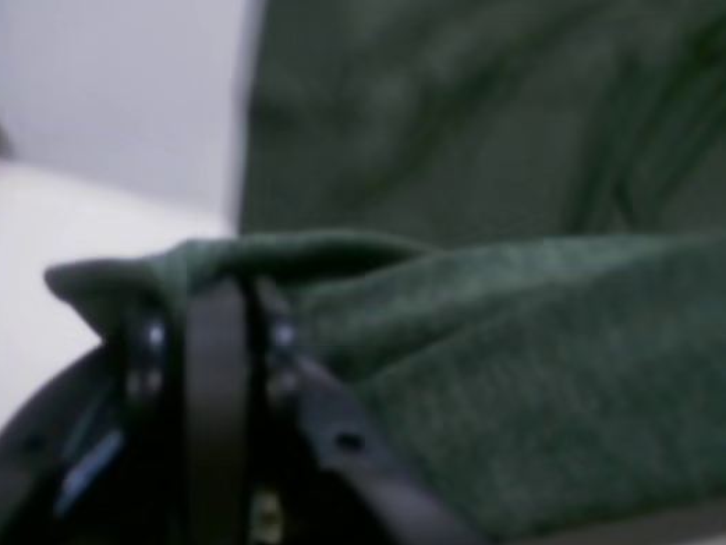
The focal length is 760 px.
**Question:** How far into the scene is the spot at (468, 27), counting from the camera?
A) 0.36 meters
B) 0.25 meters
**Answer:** A

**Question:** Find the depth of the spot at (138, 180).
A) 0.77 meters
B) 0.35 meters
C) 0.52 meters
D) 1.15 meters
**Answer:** B

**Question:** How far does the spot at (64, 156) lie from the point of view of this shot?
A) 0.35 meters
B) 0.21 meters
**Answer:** A

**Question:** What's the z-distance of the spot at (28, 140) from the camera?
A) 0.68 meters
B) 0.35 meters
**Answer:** B

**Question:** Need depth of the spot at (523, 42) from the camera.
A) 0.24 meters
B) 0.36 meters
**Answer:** B

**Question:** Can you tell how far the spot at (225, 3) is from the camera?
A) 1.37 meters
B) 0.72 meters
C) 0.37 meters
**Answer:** C

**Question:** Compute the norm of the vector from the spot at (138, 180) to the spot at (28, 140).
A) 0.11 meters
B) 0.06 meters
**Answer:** B

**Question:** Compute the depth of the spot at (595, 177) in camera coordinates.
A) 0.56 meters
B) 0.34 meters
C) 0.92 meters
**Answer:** B

